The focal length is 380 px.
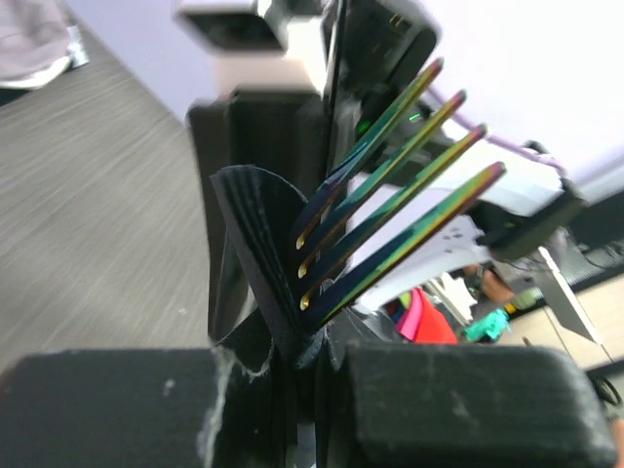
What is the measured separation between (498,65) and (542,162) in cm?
30.0

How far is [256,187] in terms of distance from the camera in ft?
0.31

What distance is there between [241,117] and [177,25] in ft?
1.98

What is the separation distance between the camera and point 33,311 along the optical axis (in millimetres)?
359

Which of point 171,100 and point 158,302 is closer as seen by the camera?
point 158,302

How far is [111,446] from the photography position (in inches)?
1.13

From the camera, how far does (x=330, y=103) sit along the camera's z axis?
0.18m

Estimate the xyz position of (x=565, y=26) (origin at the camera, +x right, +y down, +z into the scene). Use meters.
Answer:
(0.395, -0.328, 0.593)

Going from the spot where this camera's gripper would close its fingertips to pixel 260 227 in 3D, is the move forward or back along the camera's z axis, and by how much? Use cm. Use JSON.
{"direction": "back", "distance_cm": 5.9}

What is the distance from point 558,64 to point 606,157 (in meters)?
0.21

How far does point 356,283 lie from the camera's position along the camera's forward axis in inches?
3.30

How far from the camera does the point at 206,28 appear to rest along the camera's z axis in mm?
172

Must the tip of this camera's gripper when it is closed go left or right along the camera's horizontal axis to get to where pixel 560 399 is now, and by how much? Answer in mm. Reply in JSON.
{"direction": "right", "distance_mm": 24}

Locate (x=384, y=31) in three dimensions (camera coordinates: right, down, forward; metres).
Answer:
(0.042, -0.120, 0.224)

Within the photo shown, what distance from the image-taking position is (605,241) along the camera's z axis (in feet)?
2.96

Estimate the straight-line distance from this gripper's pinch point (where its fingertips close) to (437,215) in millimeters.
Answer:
80

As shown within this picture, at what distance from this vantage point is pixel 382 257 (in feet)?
0.27

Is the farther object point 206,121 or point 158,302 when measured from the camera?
point 158,302

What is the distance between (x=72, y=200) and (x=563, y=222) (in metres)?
0.57

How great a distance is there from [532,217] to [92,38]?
73.4cm

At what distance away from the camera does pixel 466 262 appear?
1.622 feet

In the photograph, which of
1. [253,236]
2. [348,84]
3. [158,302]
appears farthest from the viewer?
[158,302]

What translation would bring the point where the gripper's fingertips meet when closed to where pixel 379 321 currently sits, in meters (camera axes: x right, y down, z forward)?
(0.166, 0.189, 0.784)

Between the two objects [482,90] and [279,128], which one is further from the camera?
[482,90]

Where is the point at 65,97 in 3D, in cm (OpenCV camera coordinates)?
(-34.5, -19.3, 52.8)

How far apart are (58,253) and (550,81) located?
76.6 cm

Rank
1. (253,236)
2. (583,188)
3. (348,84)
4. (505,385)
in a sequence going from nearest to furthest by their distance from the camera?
(505,385) < (253,236) < (348,84) < (583,188)
